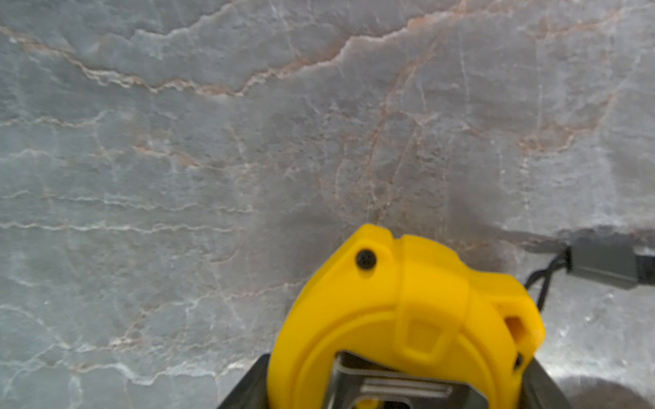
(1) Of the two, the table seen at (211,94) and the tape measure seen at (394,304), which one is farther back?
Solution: table
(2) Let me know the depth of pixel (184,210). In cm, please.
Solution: 10.8
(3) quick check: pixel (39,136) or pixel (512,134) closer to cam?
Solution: pixel (512,134)
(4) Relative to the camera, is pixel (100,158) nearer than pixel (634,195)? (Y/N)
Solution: N
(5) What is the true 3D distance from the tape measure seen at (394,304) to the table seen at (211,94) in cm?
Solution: 7.0
